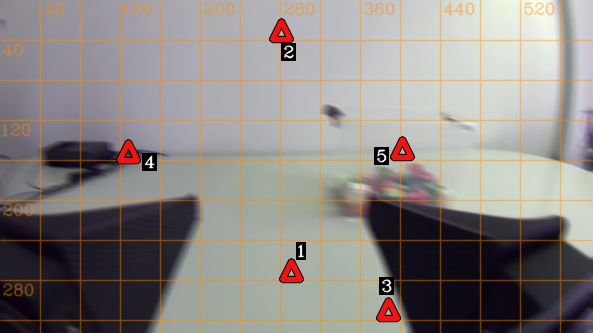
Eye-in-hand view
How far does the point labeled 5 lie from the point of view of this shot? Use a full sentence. The point labeled 5 appears at a camera distance of 418 mm.
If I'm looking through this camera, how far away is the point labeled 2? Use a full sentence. From where the picture was taken, the point labeled 2 is about 697 mm away.
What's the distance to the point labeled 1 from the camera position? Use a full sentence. Seen from the camera, the point labeled 1 lies at a depth of 346 mm.
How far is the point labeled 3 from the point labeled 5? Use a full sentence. The direct distance between the point labeled 3 and the point labeled 5 works out to 254 mm.
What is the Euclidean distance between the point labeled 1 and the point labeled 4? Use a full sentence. The actual distance between the point labeled 1 and the point labeled 4 is close to 678 mm.
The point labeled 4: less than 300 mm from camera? nope
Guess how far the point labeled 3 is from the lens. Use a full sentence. The z-distance from the camera to the point labeled 3 is 271 mm.
